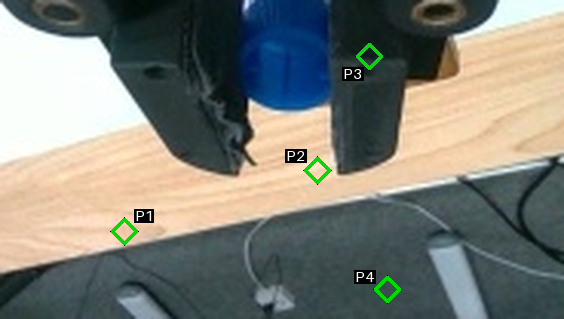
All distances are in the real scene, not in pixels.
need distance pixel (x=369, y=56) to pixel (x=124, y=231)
Around 13.3 inches.

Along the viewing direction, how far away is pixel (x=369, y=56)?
Approximately 3.0 inches.

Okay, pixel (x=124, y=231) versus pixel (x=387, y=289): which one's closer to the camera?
Closer: pixel (x=124, y=231)

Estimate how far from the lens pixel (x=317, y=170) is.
Pixel (x=317, y=170) sits about 13.3 inches away.

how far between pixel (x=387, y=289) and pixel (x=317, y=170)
The distance is about 48.5 inches.

